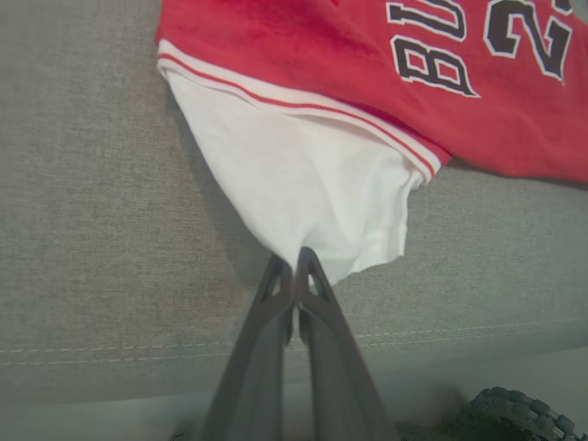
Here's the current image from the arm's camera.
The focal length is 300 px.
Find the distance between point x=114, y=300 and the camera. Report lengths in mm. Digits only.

132

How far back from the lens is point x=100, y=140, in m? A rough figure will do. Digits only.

0.14

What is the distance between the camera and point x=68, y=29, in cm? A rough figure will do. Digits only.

15

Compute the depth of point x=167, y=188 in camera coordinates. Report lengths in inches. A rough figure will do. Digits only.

6

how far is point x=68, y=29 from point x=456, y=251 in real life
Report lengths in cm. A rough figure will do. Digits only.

24

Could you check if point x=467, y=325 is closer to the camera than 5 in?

no

